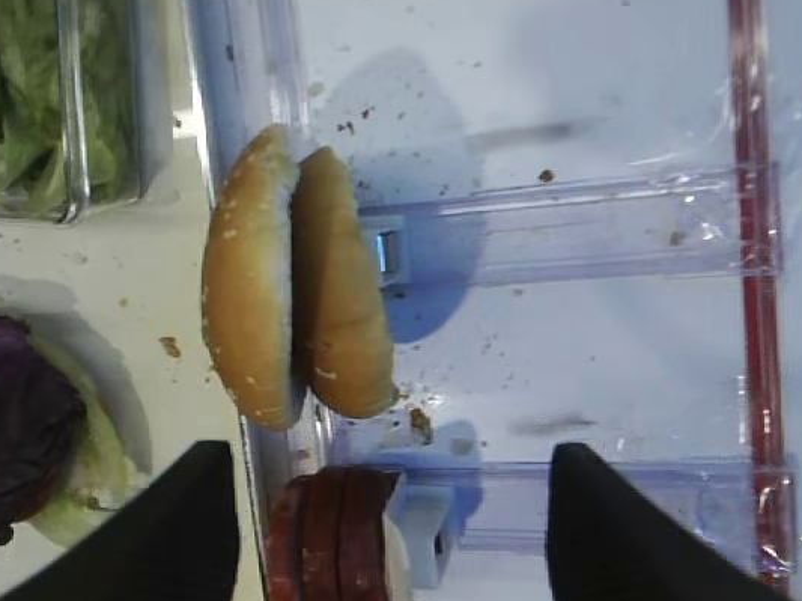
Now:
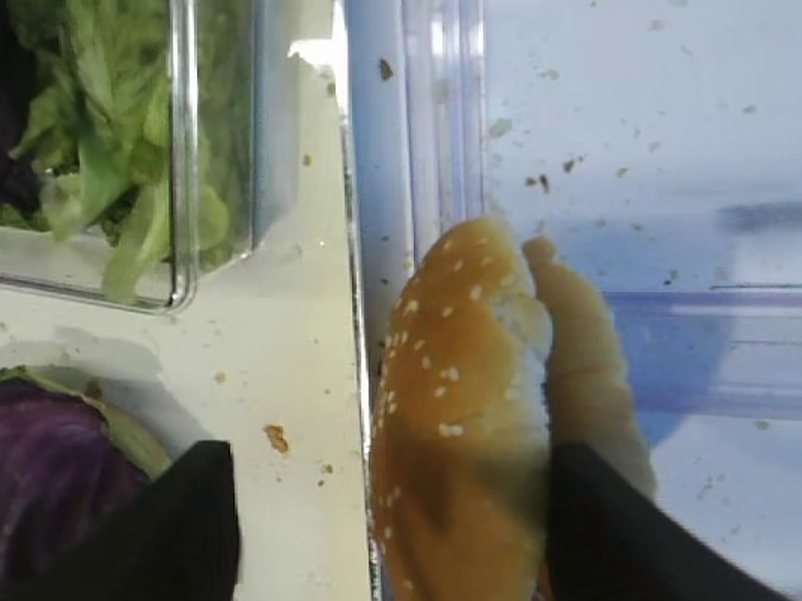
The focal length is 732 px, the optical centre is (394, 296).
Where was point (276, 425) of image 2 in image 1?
[169, 336]
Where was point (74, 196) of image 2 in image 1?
[0, 159]
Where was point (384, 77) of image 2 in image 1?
[229, 58]
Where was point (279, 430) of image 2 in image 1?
[171, 339]
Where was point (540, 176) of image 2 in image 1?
[347, 123]
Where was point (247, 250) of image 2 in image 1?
[136, 196]
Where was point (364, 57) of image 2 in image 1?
[214, 45]
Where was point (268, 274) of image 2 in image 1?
[155, 215]
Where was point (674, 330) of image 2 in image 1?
[449, 228]
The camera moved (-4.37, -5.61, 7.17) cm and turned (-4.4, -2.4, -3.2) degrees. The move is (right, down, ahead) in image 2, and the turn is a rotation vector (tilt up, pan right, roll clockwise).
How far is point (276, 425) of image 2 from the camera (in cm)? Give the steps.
Same point in image 1: (169, 336)
Lens distortion: small
Corrected for the turn = (169, 336) rotated by (4.4, 2.4, 3.2) degrees = (202, 268)
Shift in y = 268 − 425 = -157 px
Pixels from centre = 268 − 296 = -28 px
Depth = (focal length × move down − pixels from centre × move ahead) ÷ shift = (732 × (-5.61) − (-28) × 7.17) ÷ (-157) = (-4106.52 − (-200.76)) ÷ (-157) = -3905.76 ÷ (-157) = 24.9 cm
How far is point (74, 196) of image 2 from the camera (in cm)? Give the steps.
Same point in image 1: (0, 159)
Lens distortion: small
Corrected for the turn = (0, 159) rotated by (4.4, 2.4, 3.2) degrees = (42, 82)
Shift in y = 82 − 196 = -114 px
Pixels from centre = 82 − 296 = -214 px
Depth = (focal length × move down − pixels from centre × move ahead) ÷ shift = (732 × (-5.61) − (-214) × 7.17) ÷ (-114) = (-4106.52 − (-1534.38)) ÷ (-114) = -2572.14 ÷ (-114) = 22.6 cm
